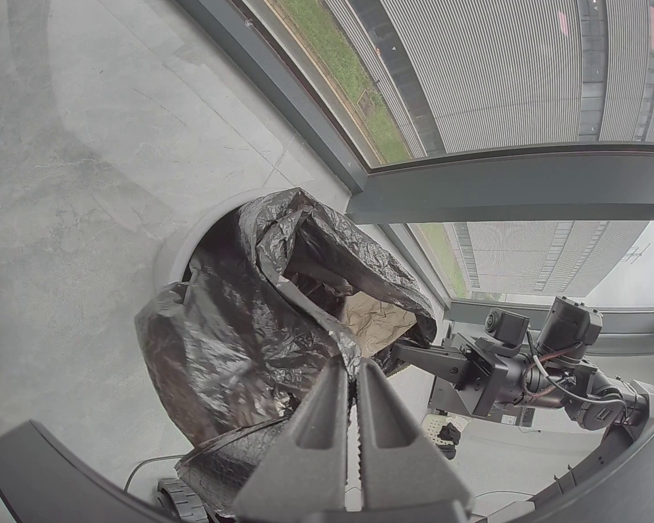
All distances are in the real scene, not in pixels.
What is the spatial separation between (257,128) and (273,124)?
0.145ft

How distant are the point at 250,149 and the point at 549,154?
0.66 m

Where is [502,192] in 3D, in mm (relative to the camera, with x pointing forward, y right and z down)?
(396, 372, -139)

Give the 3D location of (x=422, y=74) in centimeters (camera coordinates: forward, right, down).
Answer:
(34.6, 18.3, -36.8)

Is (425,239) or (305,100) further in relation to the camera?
(425,239)

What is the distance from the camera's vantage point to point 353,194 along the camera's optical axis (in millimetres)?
678

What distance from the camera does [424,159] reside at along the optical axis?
0.54m

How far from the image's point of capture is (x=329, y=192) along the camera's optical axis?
639mm

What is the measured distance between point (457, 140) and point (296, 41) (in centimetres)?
43.2

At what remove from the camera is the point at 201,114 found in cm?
35.0

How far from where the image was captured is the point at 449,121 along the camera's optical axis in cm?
42.1

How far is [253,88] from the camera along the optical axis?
0.41 metres

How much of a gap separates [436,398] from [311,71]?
2229 millimetres

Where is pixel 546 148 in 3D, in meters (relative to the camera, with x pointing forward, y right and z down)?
(0.346, 0.491, -0.244)

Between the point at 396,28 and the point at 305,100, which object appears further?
the point at 305,100

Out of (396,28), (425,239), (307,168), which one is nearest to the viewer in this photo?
(396,28)

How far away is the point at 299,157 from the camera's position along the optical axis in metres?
0.54

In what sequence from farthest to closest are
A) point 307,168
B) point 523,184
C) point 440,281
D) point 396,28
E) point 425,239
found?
point 440,281 → point 425,239 → point 307,168 → point 523,184 → point 396,28

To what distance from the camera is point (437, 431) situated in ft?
4.88

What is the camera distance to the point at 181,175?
34.9 cm

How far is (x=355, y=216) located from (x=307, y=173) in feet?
0.62

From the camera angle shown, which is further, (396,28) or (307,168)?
(307,168)

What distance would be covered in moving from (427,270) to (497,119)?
35.44 inches
